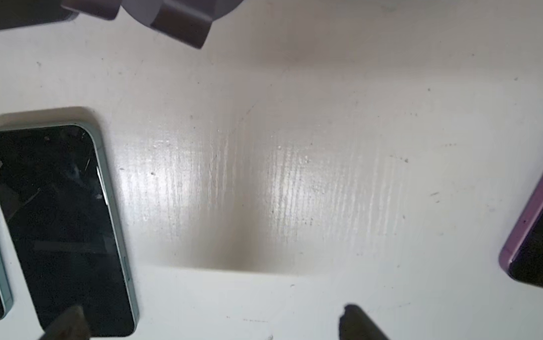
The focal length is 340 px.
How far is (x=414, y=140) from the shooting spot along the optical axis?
0.658 ft

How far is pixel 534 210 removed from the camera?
21.7 cm

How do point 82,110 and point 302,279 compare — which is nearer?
point 82,110

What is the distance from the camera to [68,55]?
0.542ft

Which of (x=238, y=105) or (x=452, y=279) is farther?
(x=452, y=279)

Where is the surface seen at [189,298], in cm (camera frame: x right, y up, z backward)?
(-5.7, -8.1, -23.1)

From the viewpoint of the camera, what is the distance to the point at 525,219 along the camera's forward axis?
221mm

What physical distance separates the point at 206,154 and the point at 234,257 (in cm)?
6.8

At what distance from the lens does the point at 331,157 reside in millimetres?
200

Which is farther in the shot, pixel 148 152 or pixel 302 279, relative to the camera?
pixel 302 279

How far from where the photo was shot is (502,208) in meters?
0.221

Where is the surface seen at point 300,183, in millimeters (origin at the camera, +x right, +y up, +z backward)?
(15, -6, -205)

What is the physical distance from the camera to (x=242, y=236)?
8.48 inches

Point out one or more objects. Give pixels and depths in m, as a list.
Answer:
- table (293, 153): 0.198 m

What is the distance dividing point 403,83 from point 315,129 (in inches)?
1.96

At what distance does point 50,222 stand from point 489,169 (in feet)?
0.851

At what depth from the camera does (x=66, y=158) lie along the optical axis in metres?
0.178

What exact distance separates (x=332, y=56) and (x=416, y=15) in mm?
44
